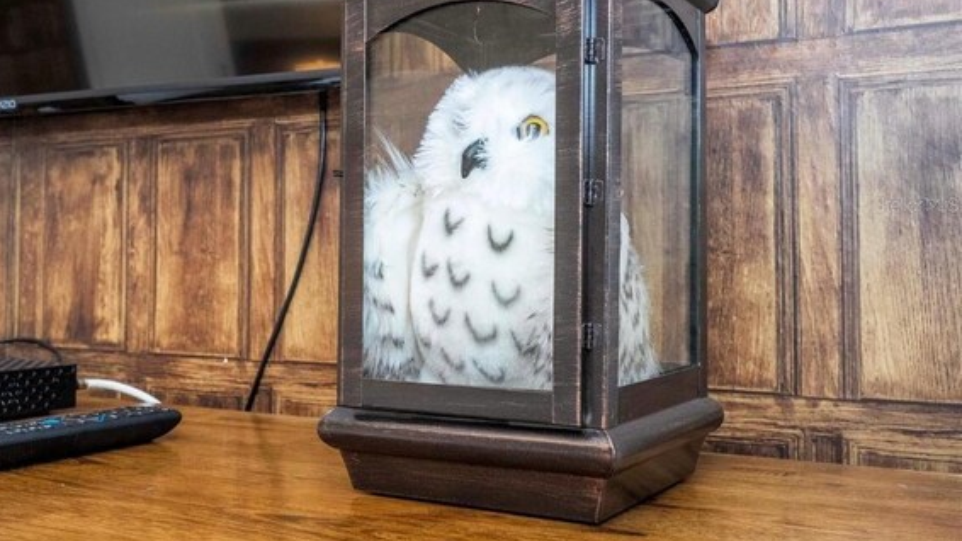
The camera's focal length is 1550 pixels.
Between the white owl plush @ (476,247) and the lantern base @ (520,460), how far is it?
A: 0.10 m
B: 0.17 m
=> B: 0.17 m
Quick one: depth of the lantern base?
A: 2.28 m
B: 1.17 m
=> B: 1.17 m
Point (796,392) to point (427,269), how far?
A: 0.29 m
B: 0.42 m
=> B: 0.42 m
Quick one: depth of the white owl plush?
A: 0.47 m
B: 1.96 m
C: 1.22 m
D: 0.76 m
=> C: 1.22 m
